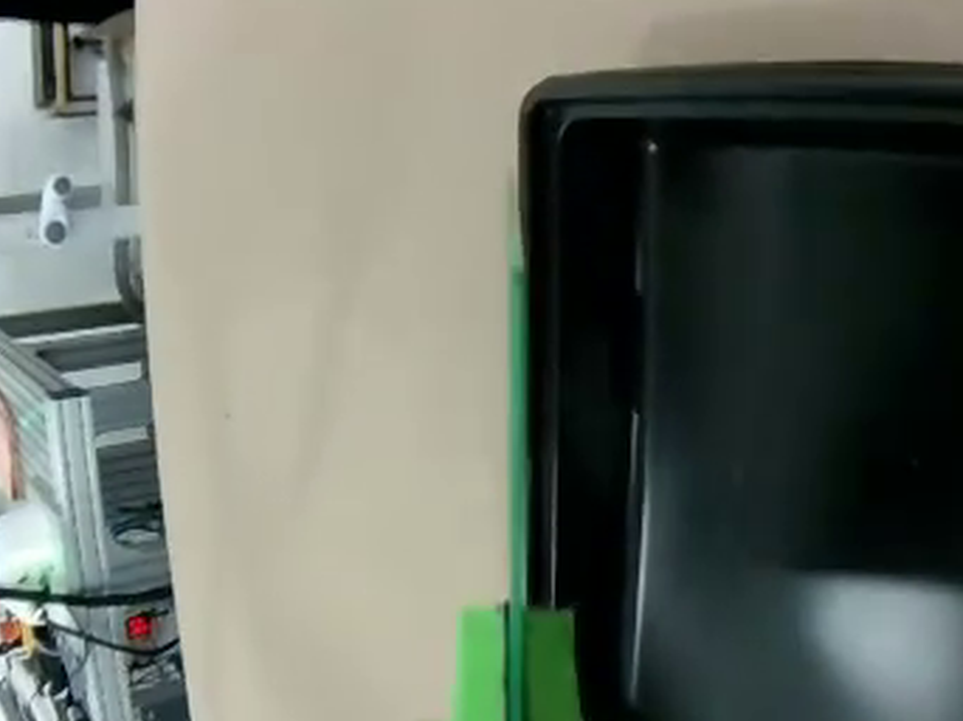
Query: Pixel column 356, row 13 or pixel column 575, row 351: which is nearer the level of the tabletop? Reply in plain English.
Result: The one that's lower is pixel column 356, row 13.
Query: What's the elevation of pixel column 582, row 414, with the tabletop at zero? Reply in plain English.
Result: Measured up from the tabletop, pixel column 582, row 414 is at 1.9 cm.
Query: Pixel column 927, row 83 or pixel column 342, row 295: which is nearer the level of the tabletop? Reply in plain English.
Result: Of pixel column 927, row 83 and pixel column 342, row 295, pixel column 342, row 295 is lower.
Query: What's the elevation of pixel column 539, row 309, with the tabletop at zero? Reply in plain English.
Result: Relative to the tabletop, the height of pixel column 539, row 309 is 2.9 cm.
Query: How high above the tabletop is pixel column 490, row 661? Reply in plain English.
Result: Measured up from the tabletop, pixel column 490, row 661 is at 10.8 cm.
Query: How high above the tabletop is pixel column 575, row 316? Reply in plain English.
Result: Pixel column 575, row 316 is 2.2 cm above the tabletop.
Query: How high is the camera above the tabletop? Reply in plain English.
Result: The camera is 18.2 cm above the tabletop.
